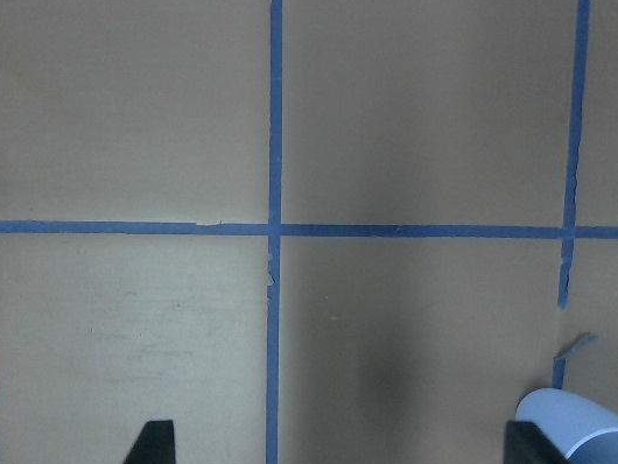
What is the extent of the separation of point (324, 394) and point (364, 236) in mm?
140

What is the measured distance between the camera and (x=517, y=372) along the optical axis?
0.46 m

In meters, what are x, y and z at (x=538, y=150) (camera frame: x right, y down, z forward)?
(0.186, -0.066, 0.446)

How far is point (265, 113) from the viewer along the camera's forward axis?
0.44 m

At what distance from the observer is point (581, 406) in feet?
1.35

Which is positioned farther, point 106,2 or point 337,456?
point 337,456

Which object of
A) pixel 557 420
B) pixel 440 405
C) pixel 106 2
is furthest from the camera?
pixel 440 405

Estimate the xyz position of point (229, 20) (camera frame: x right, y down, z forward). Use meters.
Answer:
(-0.063, -0.168, 0.430)

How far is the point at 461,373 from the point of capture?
46.1cm

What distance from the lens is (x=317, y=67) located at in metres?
0.43

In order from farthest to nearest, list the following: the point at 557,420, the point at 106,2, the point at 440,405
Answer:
1. the point at 440,405
2. the point at 106,2
3. the point at 557,420

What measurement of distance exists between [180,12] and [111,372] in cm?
30.2

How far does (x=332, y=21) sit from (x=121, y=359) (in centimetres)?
32.8

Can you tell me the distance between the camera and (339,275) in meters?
0.45

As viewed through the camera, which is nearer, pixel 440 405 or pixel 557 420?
pixel 557 420

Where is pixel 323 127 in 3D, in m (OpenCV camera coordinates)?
(0.012, -0.084, 0.440)

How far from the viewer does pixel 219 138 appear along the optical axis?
1.437 ft

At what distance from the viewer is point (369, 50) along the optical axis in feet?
1.43

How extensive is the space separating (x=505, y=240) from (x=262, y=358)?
0.737 ft

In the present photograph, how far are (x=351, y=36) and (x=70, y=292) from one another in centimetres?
31.1

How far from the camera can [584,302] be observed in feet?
1.50

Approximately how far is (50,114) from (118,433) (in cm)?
27.3

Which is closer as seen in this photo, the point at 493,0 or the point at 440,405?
the point at 493,0
